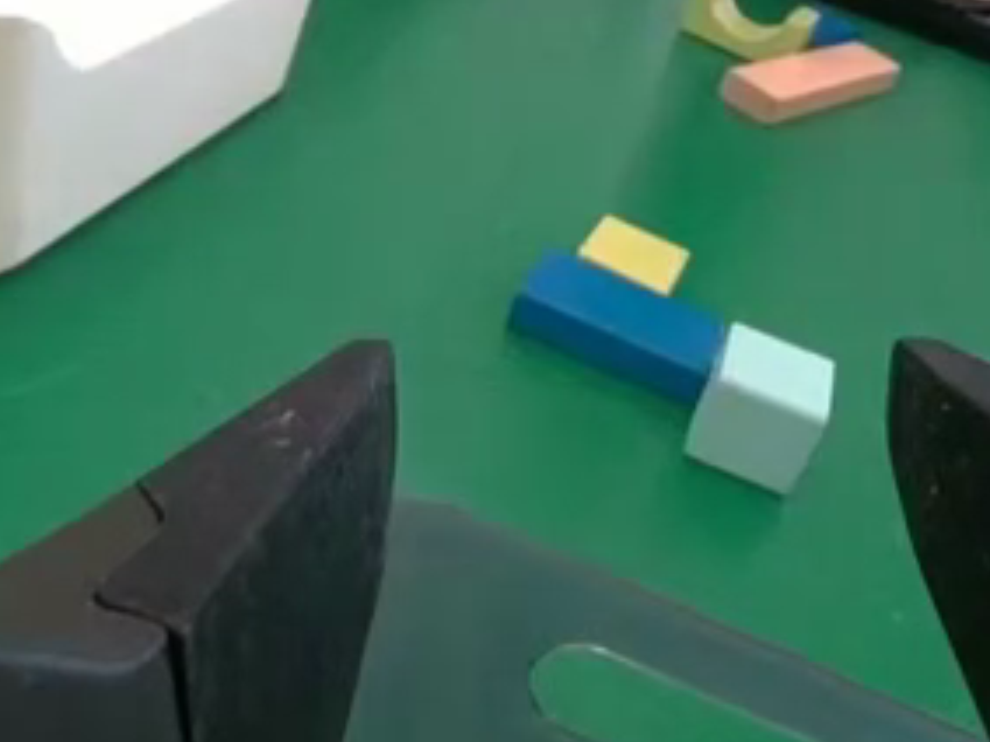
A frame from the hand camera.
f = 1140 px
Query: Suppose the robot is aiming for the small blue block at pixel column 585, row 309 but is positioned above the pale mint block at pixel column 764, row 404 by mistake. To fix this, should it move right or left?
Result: Left.
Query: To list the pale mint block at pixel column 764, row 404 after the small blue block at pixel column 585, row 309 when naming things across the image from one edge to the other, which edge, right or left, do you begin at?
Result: Left.
